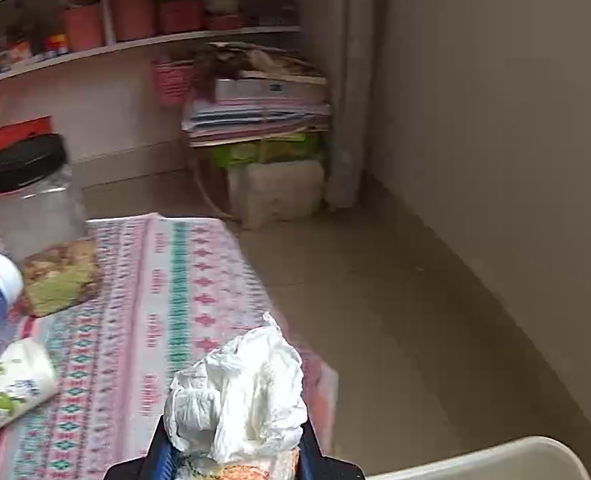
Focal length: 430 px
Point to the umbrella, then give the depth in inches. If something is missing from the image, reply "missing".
missing
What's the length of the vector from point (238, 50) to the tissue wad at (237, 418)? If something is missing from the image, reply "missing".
37.2 inches
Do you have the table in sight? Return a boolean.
true
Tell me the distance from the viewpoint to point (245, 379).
3.8 inches
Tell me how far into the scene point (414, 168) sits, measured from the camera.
36.5 inches
